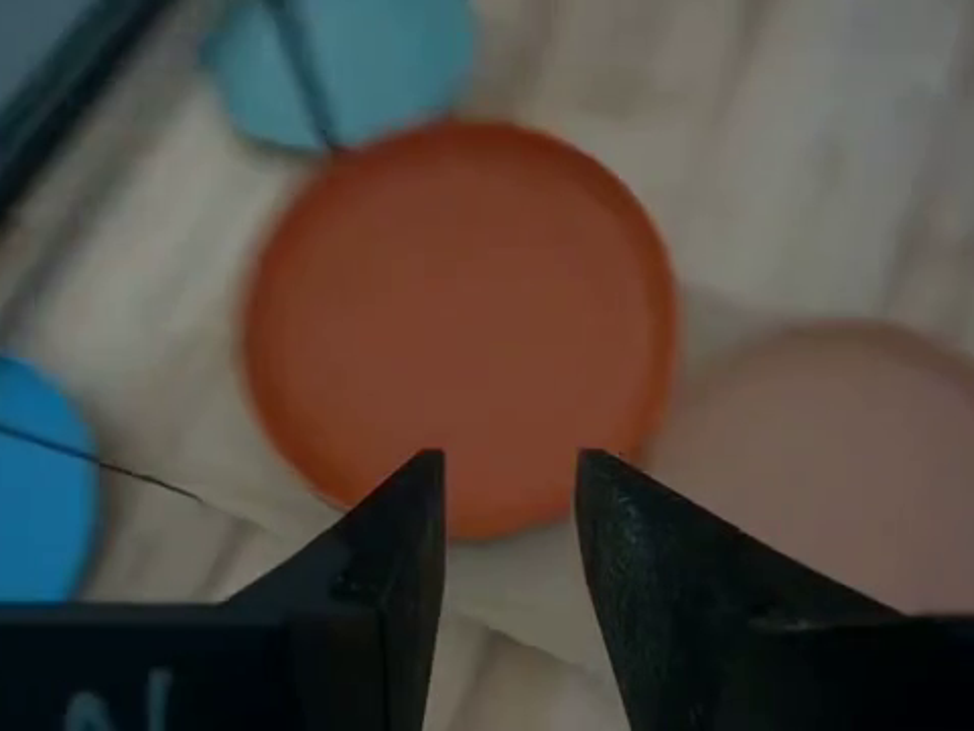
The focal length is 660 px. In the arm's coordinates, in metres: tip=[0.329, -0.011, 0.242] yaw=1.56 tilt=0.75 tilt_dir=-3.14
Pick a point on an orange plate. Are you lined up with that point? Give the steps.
Orange plate: pixel (457, 325)
Where the gripper would land if lowered straight down: (491, 595)
Gap right in the image ~ -0.015 m
Gap up in the image ~ 0.118 m
Image right, in the arm's axes = (cos(yaw), sin(yaw)) = (cos(1.56), sin(1.56)) = (0.011, 1.000)
Image up, in the arm's axes = (-sin(yaw), cos(yaw)) = (-1.000, 0.011)
Move = gap right * image right + gap up * image up = -0.015 * (0.011, 1.000) + 0.118 * (-1.000, 0.011) = (-0.118, -0.014) m
Target = tip + move = (0.329, -0.011) + (-0.118, -0.014) = (0.211, -0.025) m
Length of the move = sqrt((-0.118)**2 + (-0.014)**2) = 0.119 m
Lined up (within 0.02 m)? 0.119 >= 0.02, so no
